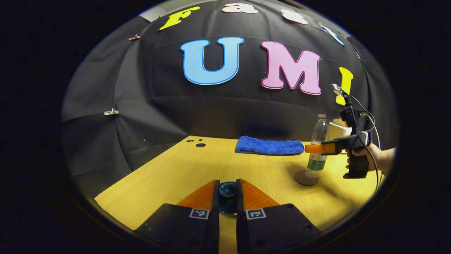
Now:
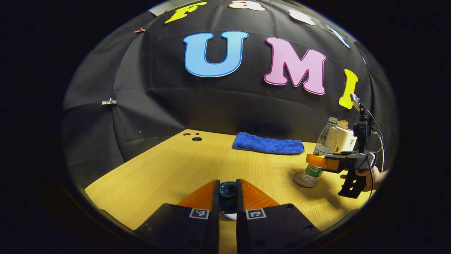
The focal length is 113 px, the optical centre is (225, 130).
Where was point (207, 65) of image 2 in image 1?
[205, 73]
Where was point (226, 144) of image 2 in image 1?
[229, 149]
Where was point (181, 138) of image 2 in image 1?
[185, 144]
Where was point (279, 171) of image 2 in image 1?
[281, 172]
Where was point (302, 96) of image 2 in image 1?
[300, 98]
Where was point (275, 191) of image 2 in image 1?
[277, 192]
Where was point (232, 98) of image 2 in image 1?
[232, 104]
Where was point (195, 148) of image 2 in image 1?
[200, 154]
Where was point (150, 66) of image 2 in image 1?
[149, 75]
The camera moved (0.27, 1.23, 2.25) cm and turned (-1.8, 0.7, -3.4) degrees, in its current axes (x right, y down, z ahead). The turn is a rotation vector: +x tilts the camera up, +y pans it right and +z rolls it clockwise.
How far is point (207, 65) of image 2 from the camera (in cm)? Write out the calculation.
Same point in image 1: (205, 73)
Lens distortion: too large to triangulate
Depth ≈ 46.0 cm
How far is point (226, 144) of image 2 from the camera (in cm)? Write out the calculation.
Same point in image 1: (229, 149)
Lens distortion: small
With the camera's turn undone = (229, 149) rotated by (1.8, -0.7, 3.4) degrees = (227, 146)
Parallax in y = 146 − 144 = 2 px, too small to triangulate
Depth ≈ 55.0 cm
